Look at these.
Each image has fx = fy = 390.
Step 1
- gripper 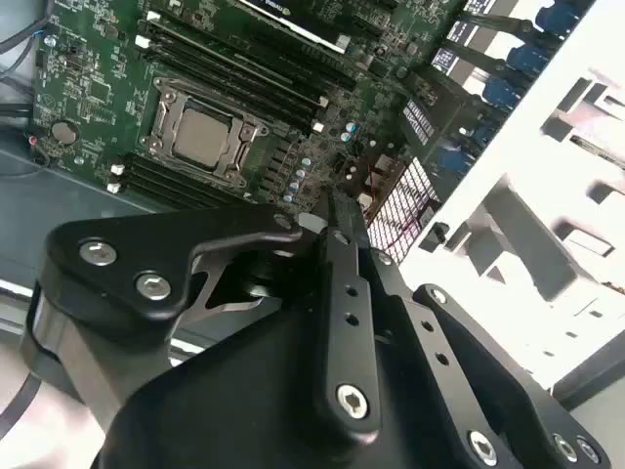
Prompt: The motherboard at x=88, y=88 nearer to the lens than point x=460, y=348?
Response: no

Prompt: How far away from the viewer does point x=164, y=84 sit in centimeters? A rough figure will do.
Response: around 32 cm

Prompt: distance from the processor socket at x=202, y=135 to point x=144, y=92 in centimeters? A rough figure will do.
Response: around 6 cm

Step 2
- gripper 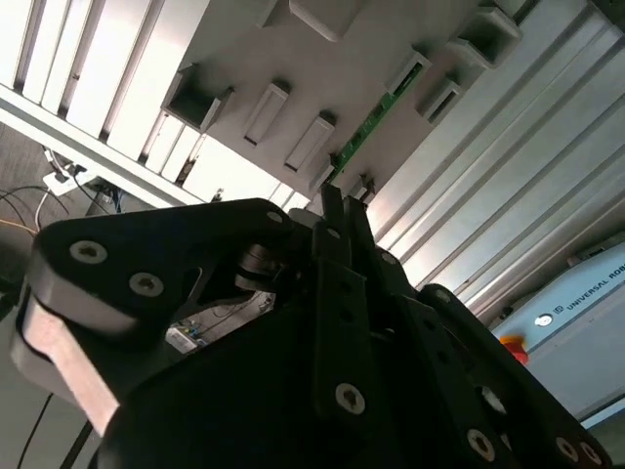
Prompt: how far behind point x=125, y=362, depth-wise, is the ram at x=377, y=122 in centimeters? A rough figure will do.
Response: around 24 cm

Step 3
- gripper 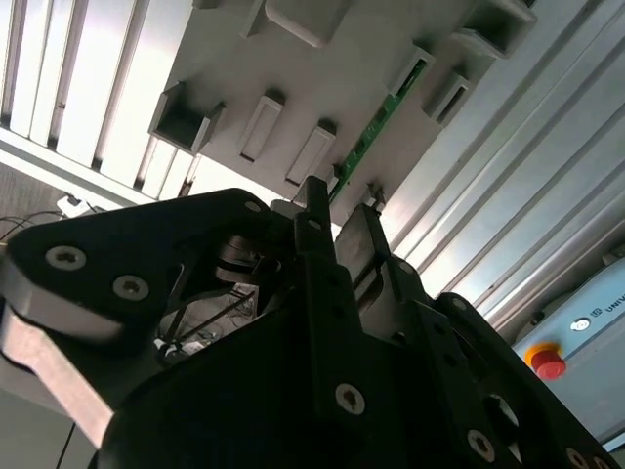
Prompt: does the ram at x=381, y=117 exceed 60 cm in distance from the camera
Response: no

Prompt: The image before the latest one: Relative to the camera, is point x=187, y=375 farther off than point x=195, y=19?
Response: no

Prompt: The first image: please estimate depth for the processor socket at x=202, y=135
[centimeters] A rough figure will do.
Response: around 34 cm

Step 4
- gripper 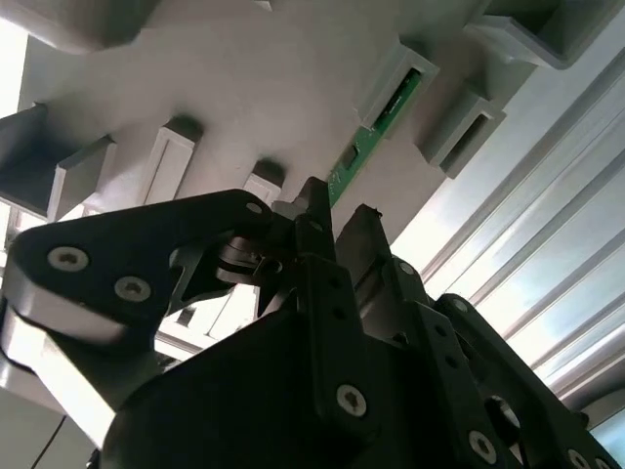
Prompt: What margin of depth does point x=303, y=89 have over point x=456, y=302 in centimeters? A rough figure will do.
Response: around 6 cm

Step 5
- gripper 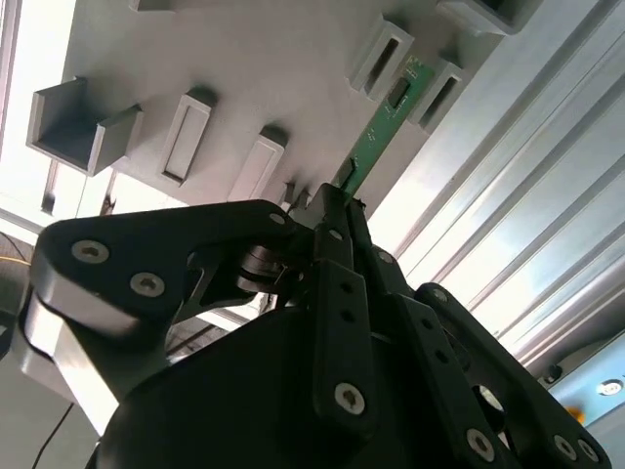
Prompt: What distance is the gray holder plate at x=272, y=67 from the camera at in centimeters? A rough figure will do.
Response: around 22 cm

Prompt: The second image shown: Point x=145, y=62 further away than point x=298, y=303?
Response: yes

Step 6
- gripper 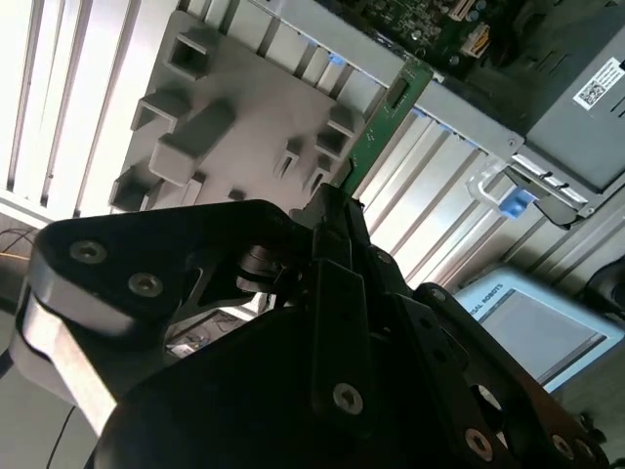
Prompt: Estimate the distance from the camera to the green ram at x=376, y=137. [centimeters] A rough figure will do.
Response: around 16 cm

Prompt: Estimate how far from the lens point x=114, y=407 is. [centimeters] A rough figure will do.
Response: around 6 cm

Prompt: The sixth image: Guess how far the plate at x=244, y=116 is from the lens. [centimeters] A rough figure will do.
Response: around 39 cm

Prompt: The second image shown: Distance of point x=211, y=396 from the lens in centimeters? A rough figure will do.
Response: around 6 cm

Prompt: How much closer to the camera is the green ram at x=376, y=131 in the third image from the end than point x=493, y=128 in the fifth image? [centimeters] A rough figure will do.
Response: 6 cm

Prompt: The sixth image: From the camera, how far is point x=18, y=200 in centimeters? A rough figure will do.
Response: around 46 cm

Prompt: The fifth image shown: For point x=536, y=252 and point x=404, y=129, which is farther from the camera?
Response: point x=536, y=252

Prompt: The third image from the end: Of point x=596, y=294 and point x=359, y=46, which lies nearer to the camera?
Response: point x=359, y=46

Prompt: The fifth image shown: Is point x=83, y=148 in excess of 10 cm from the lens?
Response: yes

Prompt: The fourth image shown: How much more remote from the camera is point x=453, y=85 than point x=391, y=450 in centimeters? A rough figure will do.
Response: around 11 cm

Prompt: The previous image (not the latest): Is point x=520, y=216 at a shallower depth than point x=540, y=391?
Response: no

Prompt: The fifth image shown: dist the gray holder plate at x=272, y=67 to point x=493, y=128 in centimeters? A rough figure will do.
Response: around 14 cm

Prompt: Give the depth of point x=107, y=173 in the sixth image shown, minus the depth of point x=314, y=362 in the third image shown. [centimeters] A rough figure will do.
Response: 37 cm

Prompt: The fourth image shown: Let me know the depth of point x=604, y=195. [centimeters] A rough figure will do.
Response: around 21 cm

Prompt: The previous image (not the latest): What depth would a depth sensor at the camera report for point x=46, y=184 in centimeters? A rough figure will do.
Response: around 27 cm

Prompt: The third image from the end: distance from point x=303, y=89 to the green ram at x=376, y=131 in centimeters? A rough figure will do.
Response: around 4 cm

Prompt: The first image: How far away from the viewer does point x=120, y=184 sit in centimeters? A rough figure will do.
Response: around 36 cm

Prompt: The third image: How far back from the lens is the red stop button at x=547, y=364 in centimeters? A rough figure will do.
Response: around 37 cm

